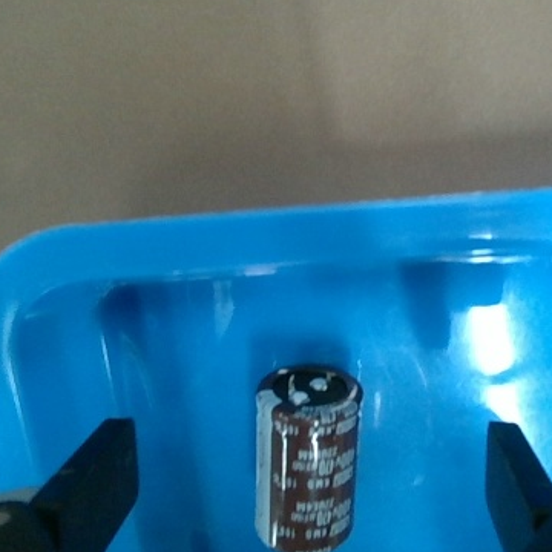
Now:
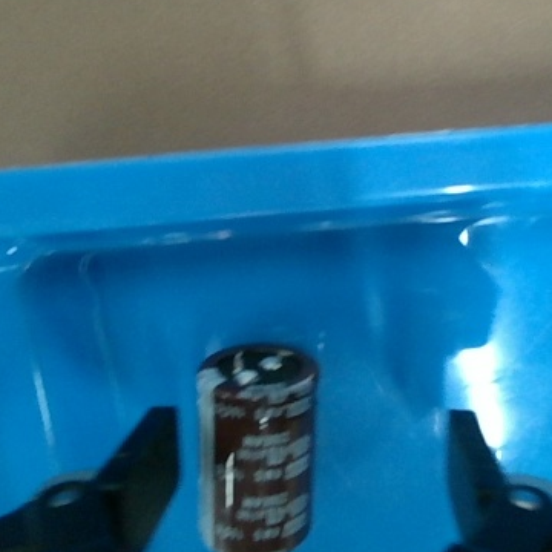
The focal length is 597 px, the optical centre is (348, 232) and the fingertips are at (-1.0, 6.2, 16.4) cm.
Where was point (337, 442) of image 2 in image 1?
[376, 449]
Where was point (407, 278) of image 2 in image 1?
[437, 306]
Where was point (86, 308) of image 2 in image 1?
[156, 330]
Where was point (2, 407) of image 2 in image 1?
[86, 415]
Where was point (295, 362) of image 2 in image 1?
[340, 383]
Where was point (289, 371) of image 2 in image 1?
[336, 393]
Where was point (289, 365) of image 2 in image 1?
[335, 386]
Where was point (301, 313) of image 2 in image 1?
[342, 335]
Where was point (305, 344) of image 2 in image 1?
[348, 362]
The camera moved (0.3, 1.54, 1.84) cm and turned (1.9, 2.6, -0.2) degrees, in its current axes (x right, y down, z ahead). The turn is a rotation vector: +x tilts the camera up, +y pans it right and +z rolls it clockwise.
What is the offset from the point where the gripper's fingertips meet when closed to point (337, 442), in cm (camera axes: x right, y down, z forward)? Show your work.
In image 1: (376, 449)
Lens distortion: small
With the camera's turn undone = (376, 449) rotated by (-1.9, -2.6, 0.2) degrees = (348, 471)
Shift in y = 471 - 442 = 29 px
Pixels from centre = 471 - 232 = 239 px
Depth = (focal length * move down - pixels from centre * move ahead) / shift = (597 * 1.54 - 239 * 1.84) / 29 = (919.38 - 439.76) / 29 = 479.62 / 29 = 16.5 cm
Right of the camera = (x - centre x) * depth / focal length = (337 - 348) * 16.5 / 597 = -0.3 cm
Down from the camera = (y - centre y) * depth / focal length = (442 - 232) * 16.5 / 597 = 5.8 cm
Offset = (right, down, depth) - fingertips = (-0.3, 5.8, 16.5) - (-1.0, 6.2, 16.4) = (0.7, -0.4, 0.1) cm
Would the fingertips close on that exact spot? yes
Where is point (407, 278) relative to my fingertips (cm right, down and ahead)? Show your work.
In image 1: (437, 306)
Lens distortion: small
With the camera's turn undone = (437, 306) rotated by (-1.9, -2.6, 0.2) degrees = (410, 326)
Shift in y = 326 - 278 = 48 px
Pixels from centre = 326 - 232 = 94 px
Depth = (focal length * move down - pixels from centre * move ahead) / shift = (597 * 1.54 - 94 * 1.84) / 48 = (919.38 - 172.96) / 48 = 746.42 / 48 = 15.6 cm
Right of the camera = (x - centre x) * depth / focal length = (407 - 348) * 15.6 / 597 = 1.5 cm
Down from the camera = (y - centre y) * depth / focal length = (278 - 232) * 15.6 / 597 = 1.2 cm
Offset = (right, down, depth) - fingertips = (1.5, 1.2, 15.6) - (-1.0, 6.2, 16.4) = (2.5, -5.0, -0.8) cm
Would the fingertips close on that exact spot? no
